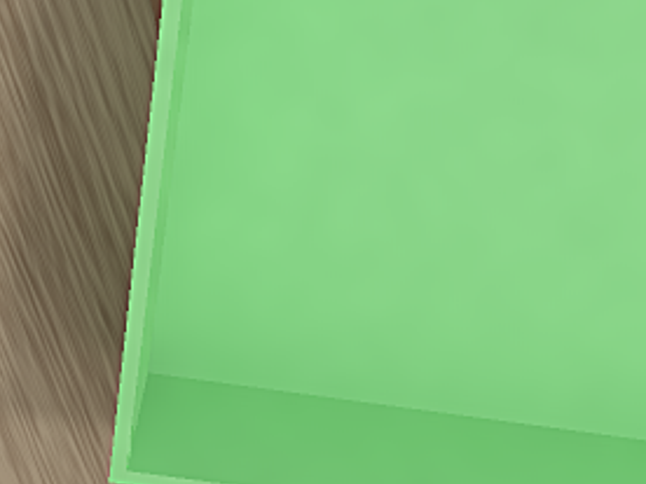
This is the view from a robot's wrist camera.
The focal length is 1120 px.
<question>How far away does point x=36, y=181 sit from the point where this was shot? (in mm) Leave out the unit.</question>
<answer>350</answer>
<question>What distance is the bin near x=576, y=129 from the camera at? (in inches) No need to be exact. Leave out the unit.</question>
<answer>14</answer>
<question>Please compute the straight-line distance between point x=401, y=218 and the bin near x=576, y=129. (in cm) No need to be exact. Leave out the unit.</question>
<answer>6</answer>
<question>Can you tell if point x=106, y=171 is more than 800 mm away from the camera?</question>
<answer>No</answer>
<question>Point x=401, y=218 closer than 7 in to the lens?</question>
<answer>No</answer>
